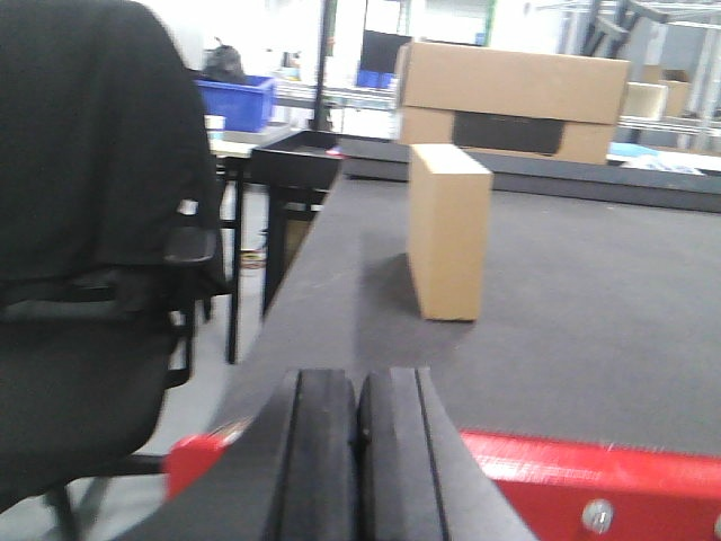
Prompt: The spot at <122, 103> — depth? Round it.
Response: 106 cm

Prompt: How far does the spot at <632, 239> lie from the point of view of this shot? Round it.
Response: 92 cm

Prompt: Range to the black office chair @ <91, 248>? Round it.
Response: 111 cm

Prompt: Say which is more distant from the camera: the spot at <415, 134> or the package @ <446, 231>.
Response: the spot at <415, 134>

Prompt: I'd like to know which is nearer the camera: the spot at <170, 479> or the spot at <98, 196>.
Response: the spot at <170, 479>

Prompt: If I'm looking through this camera, how far away is the spot at <203, 522>? Round it.
Response: 7 cm

Prompt: What's the distance from my viewpoint to the spot at <109, 256>? Round it.
Response: 111 cm

